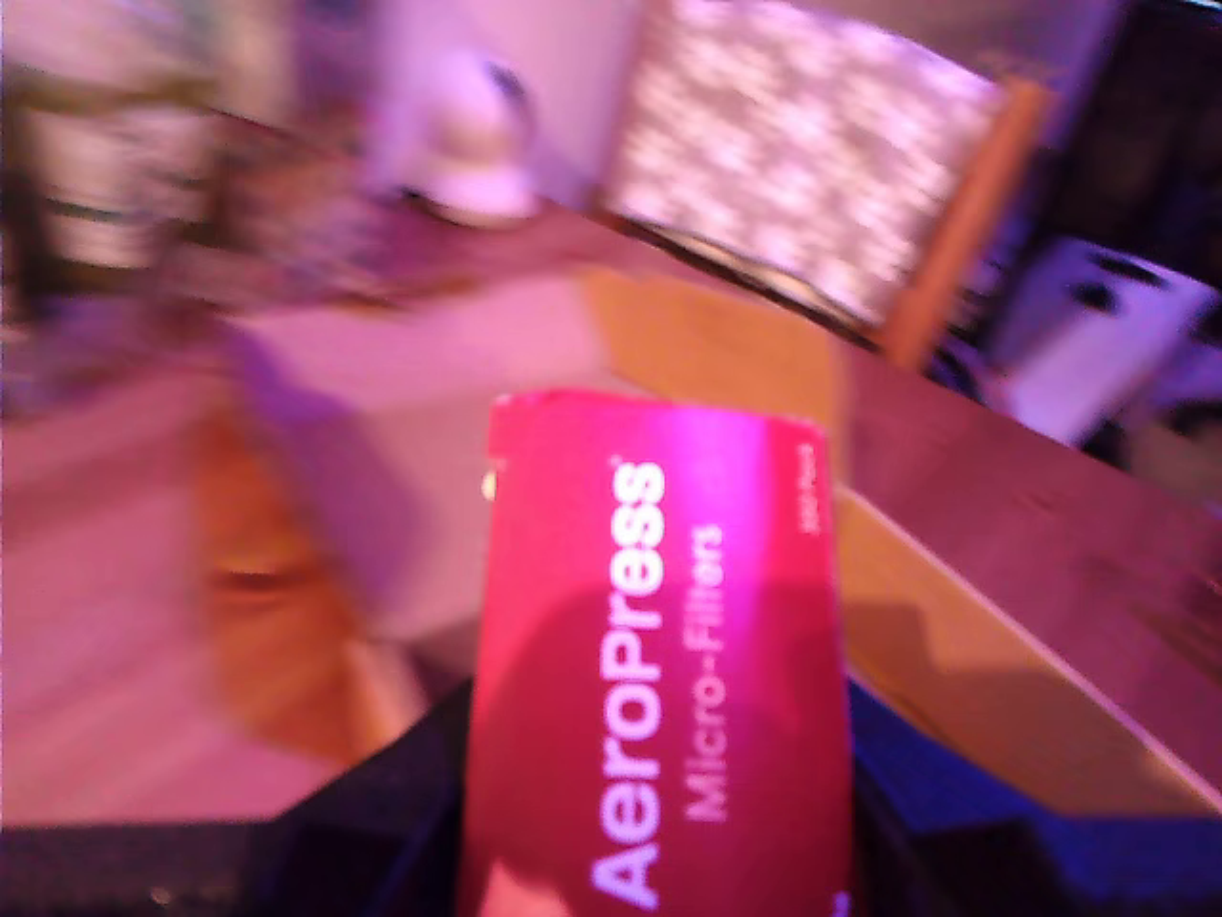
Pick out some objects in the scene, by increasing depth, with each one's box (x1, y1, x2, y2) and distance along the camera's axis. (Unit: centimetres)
- open cardboard box: [231, 269, 1222, 816]; 42.9 cm
- white jar: [422, 52, 538, 227]; 63.2 cm
- patterned chair: [601, 0, 1048, 369]; 65.5 cm

